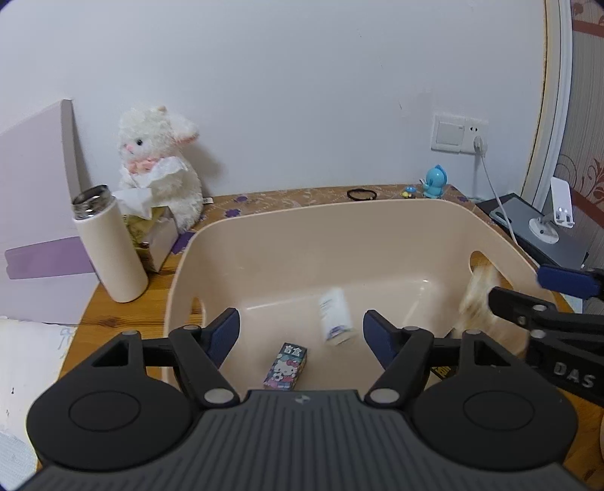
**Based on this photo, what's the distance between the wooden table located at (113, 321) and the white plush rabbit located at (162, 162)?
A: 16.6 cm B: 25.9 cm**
B

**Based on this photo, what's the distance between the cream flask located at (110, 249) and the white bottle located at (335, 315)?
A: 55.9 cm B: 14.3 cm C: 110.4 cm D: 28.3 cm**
D

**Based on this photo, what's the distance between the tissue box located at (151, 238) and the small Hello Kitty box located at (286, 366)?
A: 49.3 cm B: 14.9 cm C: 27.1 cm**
C

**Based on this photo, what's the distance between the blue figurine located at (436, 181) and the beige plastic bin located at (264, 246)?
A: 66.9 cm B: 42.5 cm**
B

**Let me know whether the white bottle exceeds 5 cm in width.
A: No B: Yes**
A

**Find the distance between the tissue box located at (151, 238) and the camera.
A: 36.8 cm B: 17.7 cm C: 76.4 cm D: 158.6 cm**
A

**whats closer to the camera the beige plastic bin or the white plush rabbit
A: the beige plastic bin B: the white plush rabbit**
A

